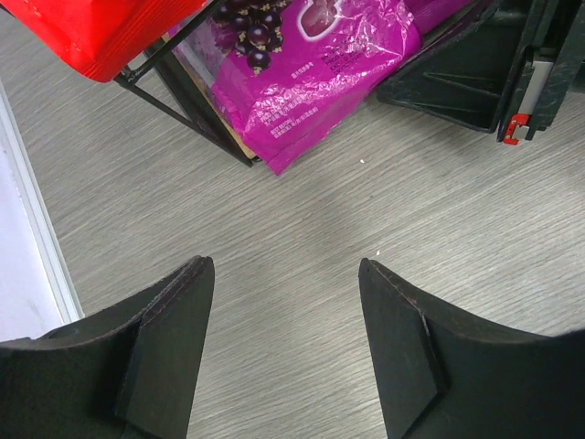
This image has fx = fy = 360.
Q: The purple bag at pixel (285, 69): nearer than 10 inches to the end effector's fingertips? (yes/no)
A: Yes
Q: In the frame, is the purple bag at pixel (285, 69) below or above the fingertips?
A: Above
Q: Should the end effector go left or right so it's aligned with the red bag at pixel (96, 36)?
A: Left
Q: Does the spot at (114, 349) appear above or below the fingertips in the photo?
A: Below
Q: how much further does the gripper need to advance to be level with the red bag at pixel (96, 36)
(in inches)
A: Around 1.3 inches
